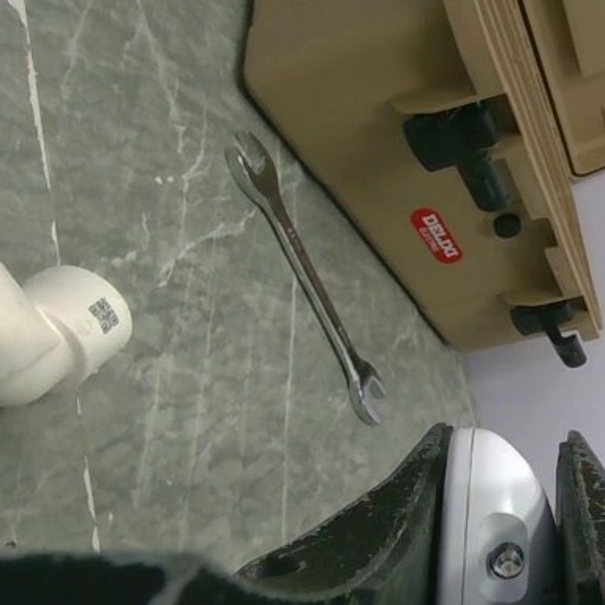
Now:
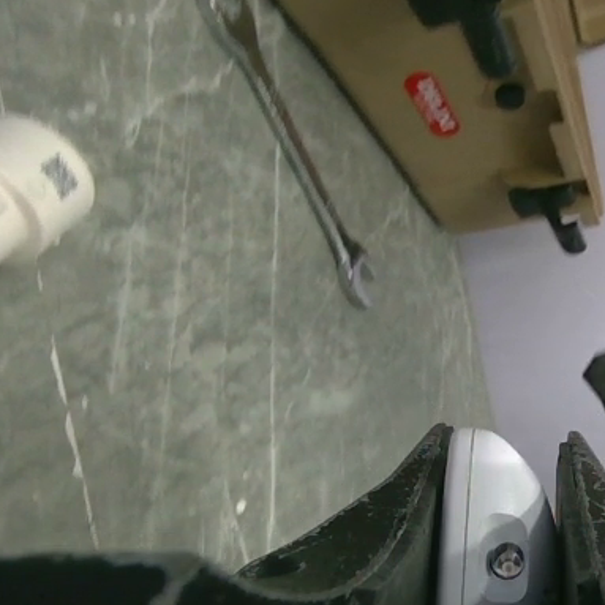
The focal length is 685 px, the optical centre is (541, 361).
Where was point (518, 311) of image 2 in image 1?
[526, 424]
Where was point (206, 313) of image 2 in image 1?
[224, 432]
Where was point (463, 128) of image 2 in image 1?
[465, 255]
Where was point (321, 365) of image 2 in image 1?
[331, 480]
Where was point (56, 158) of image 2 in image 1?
[101, 300]
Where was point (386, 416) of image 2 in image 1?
hidden
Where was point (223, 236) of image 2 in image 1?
[243, 361]
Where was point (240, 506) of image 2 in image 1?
out of view
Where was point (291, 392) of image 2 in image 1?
[302, 506]
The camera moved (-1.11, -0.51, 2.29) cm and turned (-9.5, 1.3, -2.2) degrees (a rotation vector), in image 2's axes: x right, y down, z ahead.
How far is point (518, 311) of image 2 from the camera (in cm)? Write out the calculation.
Same point in image 1: (526, 424)
Lens distortion: small
Corrected for the turn = (526, 424) rotated by (9.5, -1.3, 2.2) degrees = (510, 309)
Disparity in x = 510 - 518 = -8 px, too small to triangulate
Depth by eye ~ 84.0 cm
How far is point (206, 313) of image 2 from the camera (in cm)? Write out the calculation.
Same point in image 1: (224, 432)
Lens distortion: small
Corrected for the turn = (224, 432) rotated by (9.5, -1.3, 2.2) degrees = (205, 306)
Disparity in y = 306 - 313 = -7 px, too small to triangulate
Depth by eye ~ 32.4 cm
